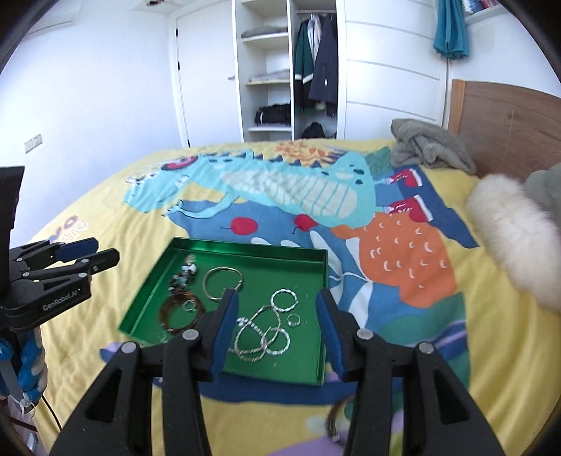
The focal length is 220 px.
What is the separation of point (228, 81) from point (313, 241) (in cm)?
212.2

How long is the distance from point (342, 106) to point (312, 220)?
1.135 m

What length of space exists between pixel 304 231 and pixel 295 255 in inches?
3.08

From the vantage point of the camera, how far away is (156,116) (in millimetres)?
1832

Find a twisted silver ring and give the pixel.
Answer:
[284, 301]

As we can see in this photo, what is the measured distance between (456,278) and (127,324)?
0.510 m

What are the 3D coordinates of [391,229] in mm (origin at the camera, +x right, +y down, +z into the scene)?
(237, -14, 405)

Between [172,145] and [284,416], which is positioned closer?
[284,416]

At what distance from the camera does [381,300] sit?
282mm

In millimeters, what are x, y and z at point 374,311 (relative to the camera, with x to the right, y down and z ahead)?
(138, 107, 271)

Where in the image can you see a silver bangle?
(223, 282)

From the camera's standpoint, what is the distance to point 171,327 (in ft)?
0.915

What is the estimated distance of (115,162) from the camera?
1534 millimetres

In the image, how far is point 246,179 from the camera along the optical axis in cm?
65.4

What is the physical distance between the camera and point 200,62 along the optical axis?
1.631m

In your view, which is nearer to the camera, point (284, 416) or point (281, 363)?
point (284, 416)

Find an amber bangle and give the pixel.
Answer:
[181, 312]

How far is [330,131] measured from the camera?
1551 mm

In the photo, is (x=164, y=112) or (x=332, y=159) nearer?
(x=332, y=159)

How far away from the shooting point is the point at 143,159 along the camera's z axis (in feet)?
3.639

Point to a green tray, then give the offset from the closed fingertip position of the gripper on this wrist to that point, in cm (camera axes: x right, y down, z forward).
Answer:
[147, 298], offset (-22.9, 7.3, 18.8)
